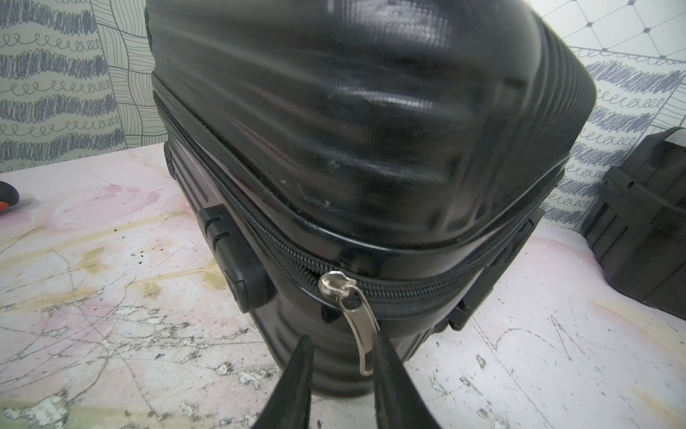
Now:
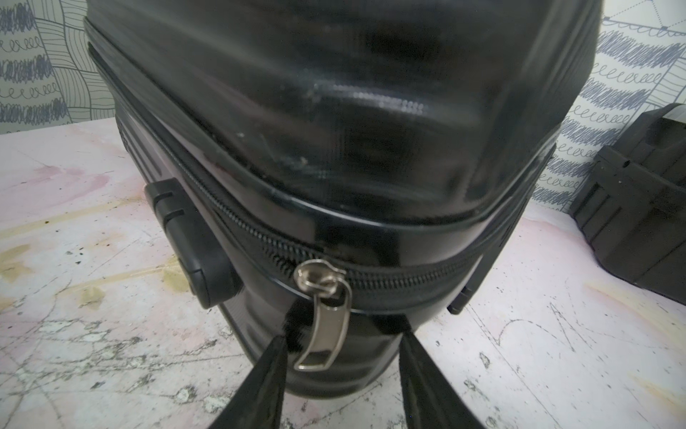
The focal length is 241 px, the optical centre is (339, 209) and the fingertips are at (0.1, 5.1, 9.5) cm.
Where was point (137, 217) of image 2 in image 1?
[182, 228]
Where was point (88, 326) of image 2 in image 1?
[150, 312]
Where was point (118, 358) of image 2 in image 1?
[173, 337]
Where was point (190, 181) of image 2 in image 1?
[238, 209]
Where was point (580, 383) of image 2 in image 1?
[574, 388]
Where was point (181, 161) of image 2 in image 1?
[233, 195]
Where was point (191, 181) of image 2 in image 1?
[239, 209]
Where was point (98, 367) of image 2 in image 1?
[159, 343]
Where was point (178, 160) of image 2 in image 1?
[230, 194]
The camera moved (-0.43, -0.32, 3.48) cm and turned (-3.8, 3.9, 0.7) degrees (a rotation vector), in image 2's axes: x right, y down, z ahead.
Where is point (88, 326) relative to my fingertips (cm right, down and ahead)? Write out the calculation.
In image 1: (150, 312)
Lens distortion: small
Without the rotation = (150, 312) rotated by (3.8, -3.9, -0.7) degrees = (129, 301)
Disparity in x = 129 - 88 = 41 px
Pixels from centre = 129 - 339 = -210 px
Depth = (focal length * move right - pixels from centre * move ahead) / disparity = (241 * (-0.43) - (-210) * 3.48) / 41 = (-103.63 - (-730.8)) / 41 = 627.17 / 41 = 15.3 cm
Right of the camera ≈ -16.0 cm
Down from the camera ≈ 6.9 cm
Offset = (right, down, depth) - fingertips = (-16.0, 6.9, 15.3) - (0.1, 5.1, 9.5) = (-16.1, 1.8, 5.8) cm
Is that point where the fingertips would close? no
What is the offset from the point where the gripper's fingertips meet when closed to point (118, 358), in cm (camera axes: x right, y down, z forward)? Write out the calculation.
In image 1: (173, 337)
Lens distortion: small
Without the rotation = (173, 337) rotated by (3.8, -3.9, -0.7) degrees = (155, 325)
Disparity in x = 155 - 118 = 37 px
Pixels from centre = 155 - 339 = -184 px
Depth = (focal length * move right - pixels from centre * move ahead) / disparity = (241 * (-0.43) - (-184) * 3.48) / 37 = (-103.63 - (-640.32)) / 37 = 536.69 / 37 = 14.5 cm
Right of the camera ≈ -13.4 cm
Down from the camera ≈ 8.3 cm
Offset = (right, down, depth) - fingertips = (-13.4, 8.3, 14.5) - (0.1, 5.1, 9.5) = (-13.5, 3.2, 5.0) cm
Is that point where the fingertips would close? no
